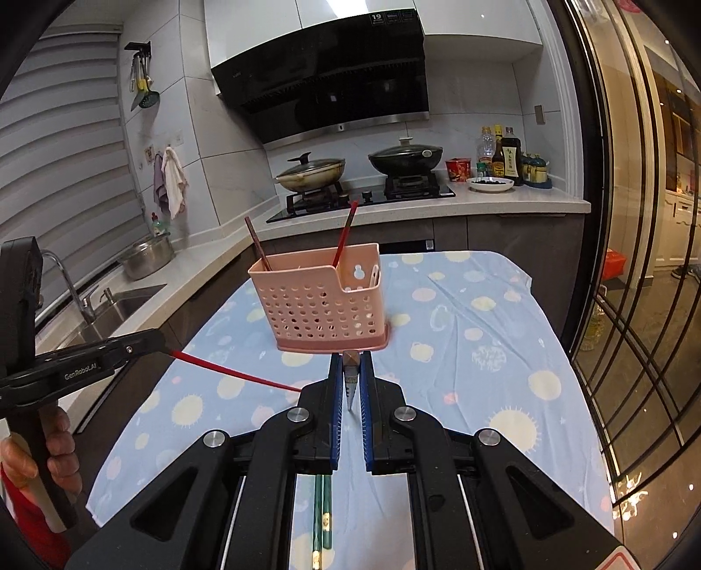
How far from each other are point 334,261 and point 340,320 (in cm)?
8.5

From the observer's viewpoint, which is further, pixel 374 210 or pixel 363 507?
pixel 374 210

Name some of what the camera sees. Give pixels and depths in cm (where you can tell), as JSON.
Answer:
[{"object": "dark brown chopstick", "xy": [351, 382], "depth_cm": 12.5}, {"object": "sink", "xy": [118, 307], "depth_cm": 75.5}, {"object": "red chopstick", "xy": [236, 374]}]

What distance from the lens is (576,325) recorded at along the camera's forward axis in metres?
0.960

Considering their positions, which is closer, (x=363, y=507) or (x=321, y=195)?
(x=363, y=507)

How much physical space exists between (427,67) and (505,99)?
446mm

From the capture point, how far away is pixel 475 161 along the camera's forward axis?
3.951 ft

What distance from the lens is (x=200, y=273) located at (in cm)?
72.5

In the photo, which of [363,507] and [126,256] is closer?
[363,507]

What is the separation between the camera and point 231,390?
375 mm

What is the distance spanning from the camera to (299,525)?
19.4cm

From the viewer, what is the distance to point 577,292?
0.885 m

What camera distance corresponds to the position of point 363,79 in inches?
37.27

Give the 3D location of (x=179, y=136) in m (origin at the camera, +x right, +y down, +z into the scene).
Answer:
(-0.717, -0.658, 0.814)

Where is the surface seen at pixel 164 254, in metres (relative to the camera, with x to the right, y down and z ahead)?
(-0.774, -0.165, 0.922)

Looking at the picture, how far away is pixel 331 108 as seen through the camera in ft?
3.632

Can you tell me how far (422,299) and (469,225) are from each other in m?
0.514

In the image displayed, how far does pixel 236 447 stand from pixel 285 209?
1269 mm
